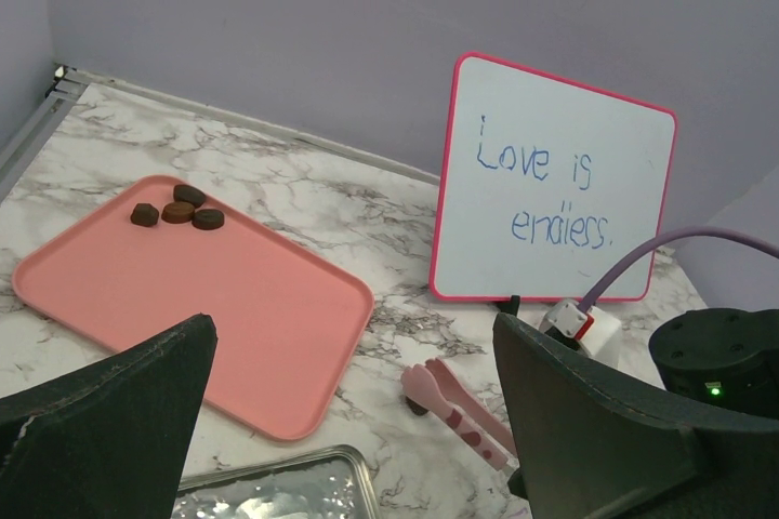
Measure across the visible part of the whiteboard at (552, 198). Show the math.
Actual size: about 29.6 cm
Opposite edges: (539, 299), (568, 80)
Apparent size = sqrt((568 - 539)^2 + (299 - 80)^2) = 221 px
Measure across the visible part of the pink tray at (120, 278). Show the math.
Actual size: about 30.9 cm
Opposite edges: (74, 226), (342, 372)
Apparent size = sqrt((342 - 74)^2 + (372 - 226)^2) = 305 px
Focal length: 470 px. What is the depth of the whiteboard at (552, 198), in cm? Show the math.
Depth = focal length * actual size / apparent size = 470 * 29.6 / 221 = 63.0 cm
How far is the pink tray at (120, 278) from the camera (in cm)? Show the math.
Depth = focal length * actual size / apparent size = 470 * 30.9 / 305 = 47.6 cm
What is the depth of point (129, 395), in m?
0.10
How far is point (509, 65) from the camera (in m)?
0.57
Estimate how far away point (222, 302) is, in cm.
48.2
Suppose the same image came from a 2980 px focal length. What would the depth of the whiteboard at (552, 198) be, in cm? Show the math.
Depth = focal length * actual size / apparent size = 2980 * 29.6 / 221 = 399.1 cm
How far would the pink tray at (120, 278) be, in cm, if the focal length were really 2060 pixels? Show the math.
Depth = focal length * actual size / apparent size = 2060 * 30.9 / 305 = 208.7 cm
